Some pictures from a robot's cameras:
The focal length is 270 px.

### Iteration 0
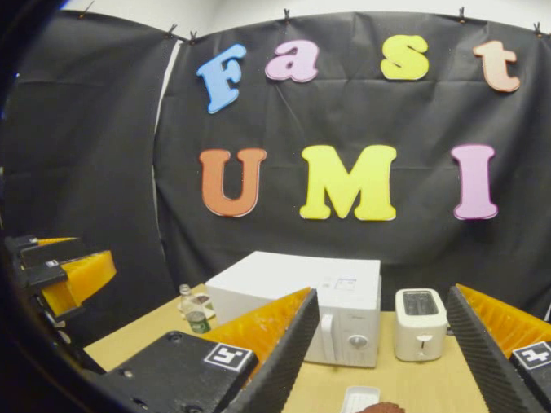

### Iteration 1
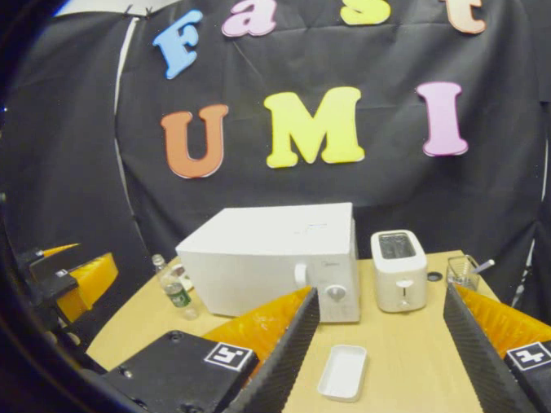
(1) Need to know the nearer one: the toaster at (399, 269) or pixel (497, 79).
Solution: The toaster at (399, 269)
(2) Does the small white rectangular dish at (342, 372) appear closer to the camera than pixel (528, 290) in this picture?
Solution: Yep
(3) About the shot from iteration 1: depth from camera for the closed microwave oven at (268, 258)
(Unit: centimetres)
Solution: 51.2 cm
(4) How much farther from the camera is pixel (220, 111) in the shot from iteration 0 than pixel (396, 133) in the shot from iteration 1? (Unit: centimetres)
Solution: 26.8 cm
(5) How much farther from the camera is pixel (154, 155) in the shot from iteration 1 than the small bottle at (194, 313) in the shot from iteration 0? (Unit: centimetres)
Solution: 38.1 cm
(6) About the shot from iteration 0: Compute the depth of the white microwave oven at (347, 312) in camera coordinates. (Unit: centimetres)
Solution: 46.6 cm
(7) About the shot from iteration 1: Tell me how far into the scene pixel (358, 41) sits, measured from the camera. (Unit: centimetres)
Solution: 73.7 cm
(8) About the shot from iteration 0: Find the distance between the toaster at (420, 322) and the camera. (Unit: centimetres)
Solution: 46.6 cm
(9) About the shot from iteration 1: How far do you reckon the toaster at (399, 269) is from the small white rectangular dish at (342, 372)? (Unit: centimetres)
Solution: 27.8 cm
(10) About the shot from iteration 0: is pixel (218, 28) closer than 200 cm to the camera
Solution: Yep
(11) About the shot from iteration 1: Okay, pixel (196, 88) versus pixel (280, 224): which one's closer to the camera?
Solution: Pixel (280, 224)
